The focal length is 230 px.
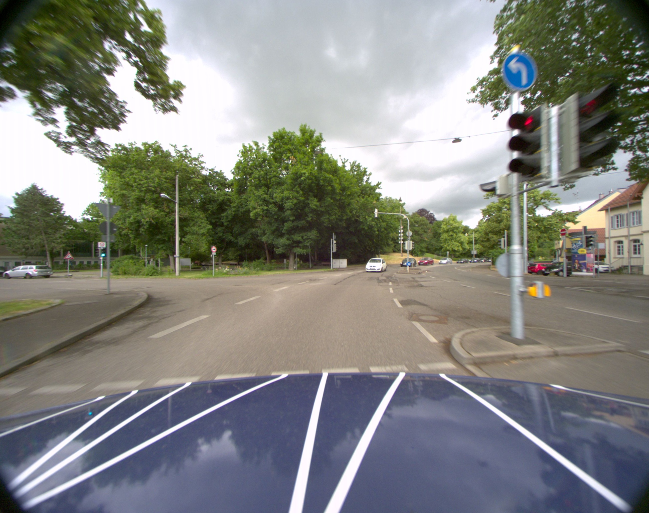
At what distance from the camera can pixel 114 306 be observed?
779 cm

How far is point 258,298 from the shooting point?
30.6 feet

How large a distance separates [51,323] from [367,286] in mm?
12548

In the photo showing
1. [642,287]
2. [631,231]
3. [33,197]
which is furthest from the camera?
[33,197]

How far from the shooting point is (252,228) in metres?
34.0

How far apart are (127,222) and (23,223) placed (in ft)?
81.2

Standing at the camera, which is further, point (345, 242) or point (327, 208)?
point (345, 242)

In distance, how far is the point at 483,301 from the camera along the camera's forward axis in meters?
8.85

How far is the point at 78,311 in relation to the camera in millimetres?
7090

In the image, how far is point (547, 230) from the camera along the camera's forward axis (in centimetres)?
2862

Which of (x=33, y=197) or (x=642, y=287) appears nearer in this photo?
(x=642, y=287)

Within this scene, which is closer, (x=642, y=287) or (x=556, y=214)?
(x=642, y=287)

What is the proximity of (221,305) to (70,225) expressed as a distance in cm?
5868

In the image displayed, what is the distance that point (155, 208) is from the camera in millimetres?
27140

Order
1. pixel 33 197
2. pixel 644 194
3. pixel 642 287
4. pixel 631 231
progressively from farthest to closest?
pixel 33 197, pixel 631 231, pixel 644 194, pixel 642 287

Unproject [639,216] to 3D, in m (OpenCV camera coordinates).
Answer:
(36.82, -5.00, 26.77)

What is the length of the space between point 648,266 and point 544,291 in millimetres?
25288

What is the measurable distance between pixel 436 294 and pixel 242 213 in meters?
28.4

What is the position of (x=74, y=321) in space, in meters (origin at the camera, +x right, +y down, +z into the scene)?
(-6.46, 1.61, 5.86)

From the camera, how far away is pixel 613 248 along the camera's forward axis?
30.0 meters

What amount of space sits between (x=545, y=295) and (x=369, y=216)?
921 inches

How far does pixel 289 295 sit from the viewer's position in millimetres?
9886

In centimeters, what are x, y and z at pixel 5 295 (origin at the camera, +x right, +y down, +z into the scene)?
(-1700, 195, 1209)
